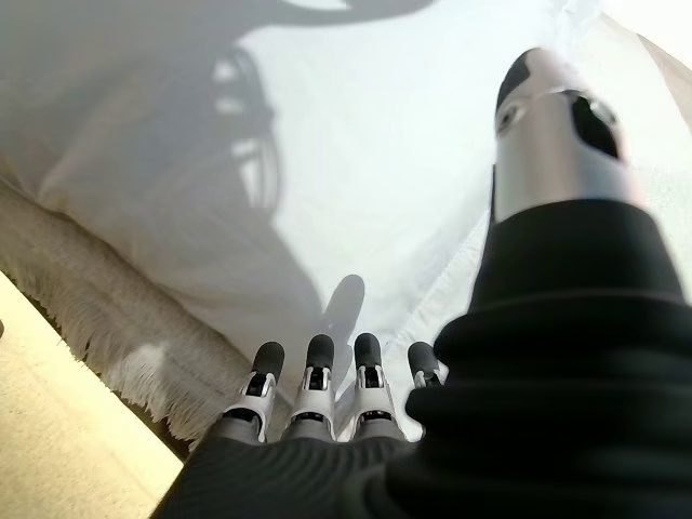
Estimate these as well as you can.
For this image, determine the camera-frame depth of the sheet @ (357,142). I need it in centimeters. approximately 20.8 centimeters
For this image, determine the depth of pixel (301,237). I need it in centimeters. approximately 19.4 centimeters
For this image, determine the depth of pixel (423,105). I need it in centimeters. approximately 21.6 centimeters
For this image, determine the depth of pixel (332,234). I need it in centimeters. approximately 19.5 centimeters
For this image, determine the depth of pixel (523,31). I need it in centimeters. approximately 22.7 centimeters
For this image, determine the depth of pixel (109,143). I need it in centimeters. approximately 19.5 centimeters
